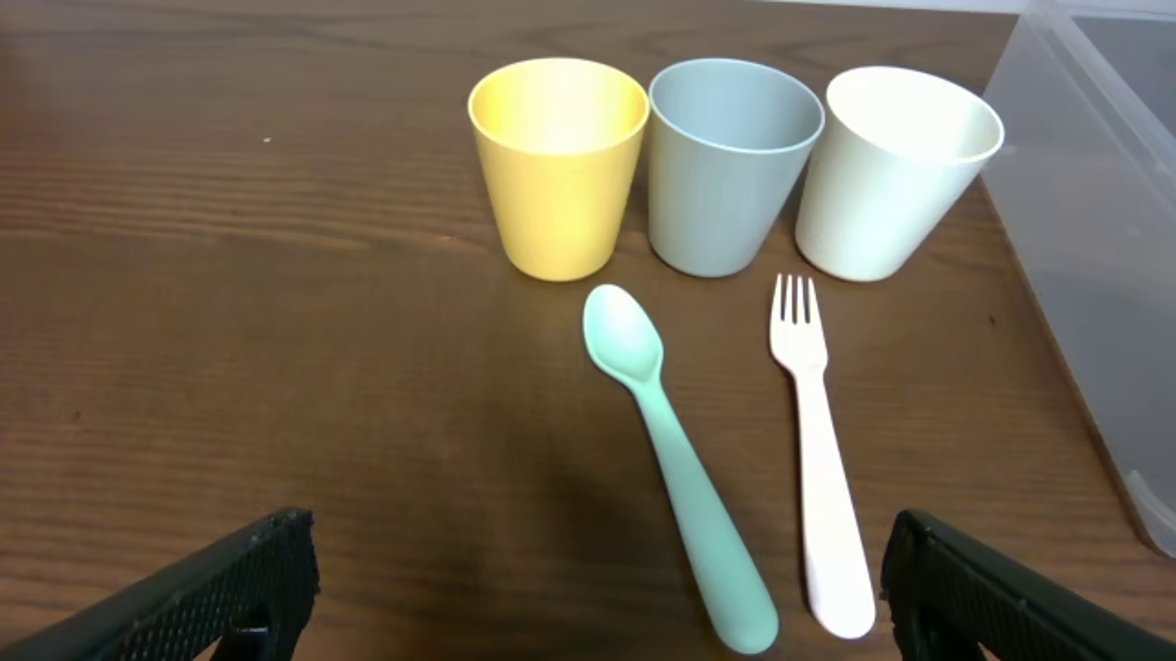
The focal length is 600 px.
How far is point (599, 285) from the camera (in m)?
0.297
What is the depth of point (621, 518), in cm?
22.2
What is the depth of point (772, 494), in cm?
23.1
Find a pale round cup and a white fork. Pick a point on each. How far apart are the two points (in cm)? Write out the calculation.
Pale round cup: at (921, 158), depth ~ 23.9 cm
White fork: at (838, 588), depth ~ 20.2 cm
Gap in the image plane ~ 16.5 cm
Depth gap = 23.9 - 20.2 = 3.7 cm
Straight-line distance = sqrt(gap in the image plane**2 + depth gap**2) = sqrt(16.5**2 + 3.7**2) = 16.9 cm
